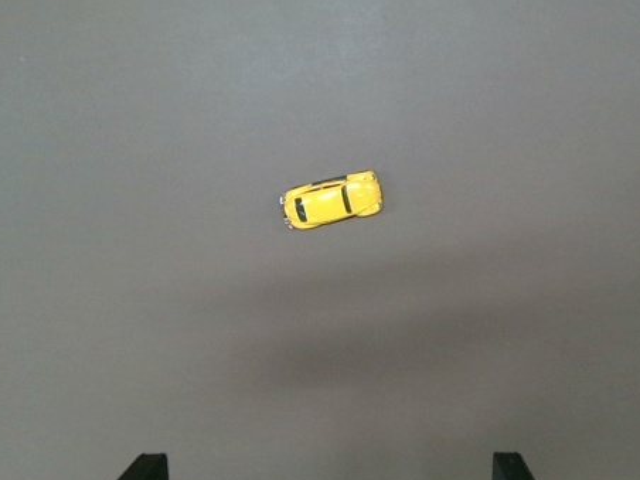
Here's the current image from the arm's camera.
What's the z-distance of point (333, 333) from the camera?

642mm or so.

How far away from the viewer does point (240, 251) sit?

Around 629mm.

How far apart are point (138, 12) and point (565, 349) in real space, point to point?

Around 603mm, point to point.

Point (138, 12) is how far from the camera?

It's 585mm away.

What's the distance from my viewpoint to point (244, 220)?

The camera is 622mm from point (244, 220).

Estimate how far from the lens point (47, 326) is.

660mm from the camera.

